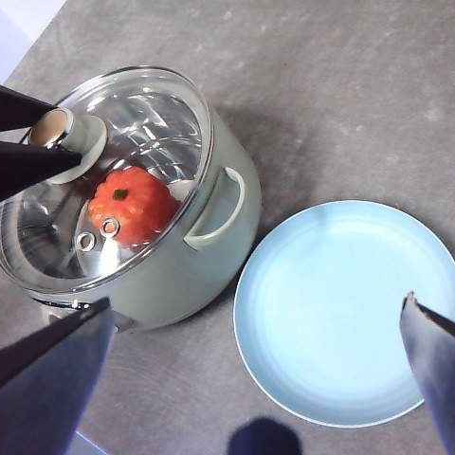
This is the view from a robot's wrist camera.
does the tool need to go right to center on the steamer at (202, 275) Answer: No
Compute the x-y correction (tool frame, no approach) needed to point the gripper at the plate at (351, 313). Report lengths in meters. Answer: Right 0.085m and down 0.140m
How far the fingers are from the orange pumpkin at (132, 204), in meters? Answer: 0.295m
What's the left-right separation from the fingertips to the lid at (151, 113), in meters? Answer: Left 0.112m
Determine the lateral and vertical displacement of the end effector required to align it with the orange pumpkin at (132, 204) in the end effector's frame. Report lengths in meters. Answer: Left 0.117m and down 0.053m
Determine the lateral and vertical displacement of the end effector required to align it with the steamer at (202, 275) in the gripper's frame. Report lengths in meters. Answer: Left 0.049m and down 0.106m
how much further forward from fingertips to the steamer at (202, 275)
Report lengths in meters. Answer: 0.223m
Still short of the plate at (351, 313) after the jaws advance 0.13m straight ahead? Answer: Yes
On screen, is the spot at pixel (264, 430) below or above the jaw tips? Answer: Below
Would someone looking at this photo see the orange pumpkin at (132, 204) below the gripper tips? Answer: No
